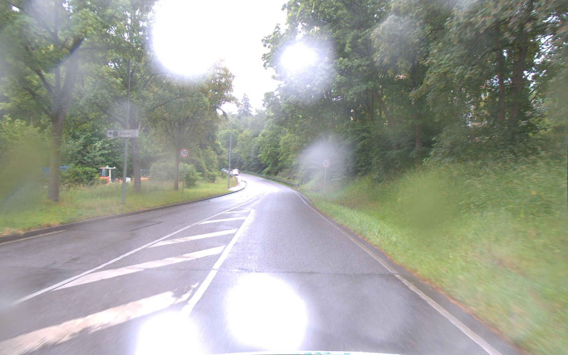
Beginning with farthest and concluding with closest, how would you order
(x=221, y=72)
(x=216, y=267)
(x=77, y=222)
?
(x=221, y=72)
(x=77, y=222)
(x=216, y=267)

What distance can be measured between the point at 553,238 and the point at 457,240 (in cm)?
200

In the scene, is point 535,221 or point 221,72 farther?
point 221,72

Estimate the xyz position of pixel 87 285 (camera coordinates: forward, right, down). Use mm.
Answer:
(6654, -2808, 1471)

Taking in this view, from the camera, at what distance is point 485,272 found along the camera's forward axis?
7.14 meters

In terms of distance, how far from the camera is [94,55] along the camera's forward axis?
2013cm

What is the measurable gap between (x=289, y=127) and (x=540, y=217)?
5215cm

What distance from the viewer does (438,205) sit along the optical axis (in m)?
17.1

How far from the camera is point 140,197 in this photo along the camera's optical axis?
937 inches

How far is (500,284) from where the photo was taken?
20.4 ft

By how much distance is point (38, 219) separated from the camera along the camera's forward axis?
41.3 feet

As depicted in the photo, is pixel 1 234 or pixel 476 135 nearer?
pixel 1 234

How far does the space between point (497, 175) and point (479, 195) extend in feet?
6.01

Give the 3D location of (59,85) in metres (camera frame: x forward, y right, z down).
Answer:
(17.93, -8.60, -3.17)

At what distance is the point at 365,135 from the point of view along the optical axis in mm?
41655

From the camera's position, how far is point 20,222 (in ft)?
39.8

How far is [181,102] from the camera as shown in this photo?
27107mm

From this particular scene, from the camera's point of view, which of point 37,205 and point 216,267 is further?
point 37,205

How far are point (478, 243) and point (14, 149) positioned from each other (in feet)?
171

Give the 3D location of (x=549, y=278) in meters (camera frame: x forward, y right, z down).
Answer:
(6.48, 3.54, 1.34)

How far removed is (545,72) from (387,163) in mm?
12885

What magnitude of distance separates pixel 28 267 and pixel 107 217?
8485 millimetres

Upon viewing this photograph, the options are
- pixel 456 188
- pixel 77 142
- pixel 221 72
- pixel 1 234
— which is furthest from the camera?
pixel 77 142
